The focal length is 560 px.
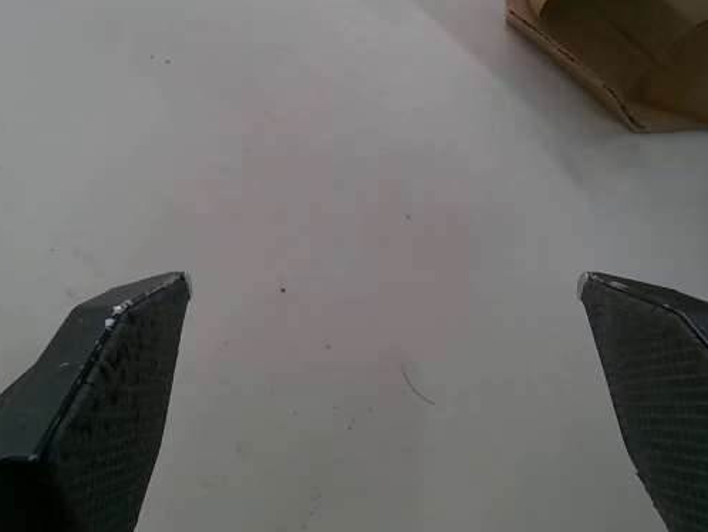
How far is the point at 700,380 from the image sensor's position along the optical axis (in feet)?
0.233

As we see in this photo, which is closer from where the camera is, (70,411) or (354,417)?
(70,411)

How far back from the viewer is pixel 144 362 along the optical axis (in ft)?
0.255

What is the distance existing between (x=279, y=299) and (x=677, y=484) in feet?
0.298

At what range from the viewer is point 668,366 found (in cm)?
7.7

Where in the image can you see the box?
(646, 26)

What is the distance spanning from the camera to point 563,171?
0.184 metres

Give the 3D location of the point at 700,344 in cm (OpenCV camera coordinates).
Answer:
(4.3, 1.0, 7.1)

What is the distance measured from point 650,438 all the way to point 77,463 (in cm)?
7.6

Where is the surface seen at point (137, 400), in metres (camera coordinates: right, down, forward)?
(-0.029, 0.018, 0.075)

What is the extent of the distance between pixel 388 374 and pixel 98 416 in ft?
0.278

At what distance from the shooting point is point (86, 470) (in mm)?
61

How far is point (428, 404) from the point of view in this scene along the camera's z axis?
13.7cm

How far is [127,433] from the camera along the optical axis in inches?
2.82

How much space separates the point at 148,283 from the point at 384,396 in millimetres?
68

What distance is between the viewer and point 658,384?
80 mm
